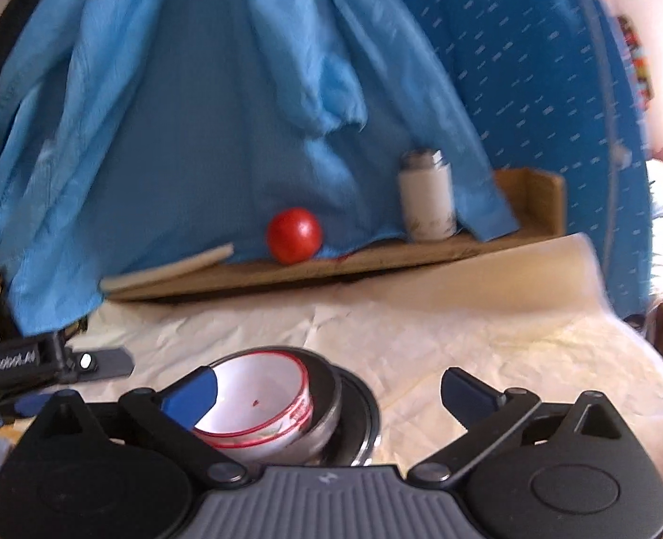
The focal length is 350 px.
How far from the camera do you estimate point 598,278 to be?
1.018 ft

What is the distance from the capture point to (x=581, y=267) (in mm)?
315

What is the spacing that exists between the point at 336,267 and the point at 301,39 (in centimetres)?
26.6

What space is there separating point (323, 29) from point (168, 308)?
465mm

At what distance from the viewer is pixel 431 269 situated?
0.410m

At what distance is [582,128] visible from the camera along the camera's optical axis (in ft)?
1.223

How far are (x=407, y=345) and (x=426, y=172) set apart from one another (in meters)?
0.203

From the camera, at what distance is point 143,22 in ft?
1.062

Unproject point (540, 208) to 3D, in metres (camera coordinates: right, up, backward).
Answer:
(0.274, 0.082, -0.396)

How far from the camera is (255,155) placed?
44.0cm

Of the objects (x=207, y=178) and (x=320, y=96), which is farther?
(x=207, y=178)

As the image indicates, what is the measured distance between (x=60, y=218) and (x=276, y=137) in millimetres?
323

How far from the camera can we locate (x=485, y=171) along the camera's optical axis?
1.401 ft

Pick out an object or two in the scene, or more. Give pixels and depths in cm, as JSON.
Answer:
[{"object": "shiny steel bowl", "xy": [327, 413], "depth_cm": 19.9}, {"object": "white cylindrical tumbler", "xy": [426, 205], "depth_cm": 41.1}, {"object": "smooth red ball", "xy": [294, 235], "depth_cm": 42.6}, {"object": "dark round plate", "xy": [365, 406], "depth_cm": 23.6}, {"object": "white bowl", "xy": [258, 392], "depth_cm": 22.9}, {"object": "wooden ledge", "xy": [306, 266], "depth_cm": 43.5}]

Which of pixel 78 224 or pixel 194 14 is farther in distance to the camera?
pixel 78 224

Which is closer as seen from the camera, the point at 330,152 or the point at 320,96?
the point at 320,96

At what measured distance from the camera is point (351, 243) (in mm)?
463

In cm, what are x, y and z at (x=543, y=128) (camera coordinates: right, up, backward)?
(30.3, 20.5, -40.6)
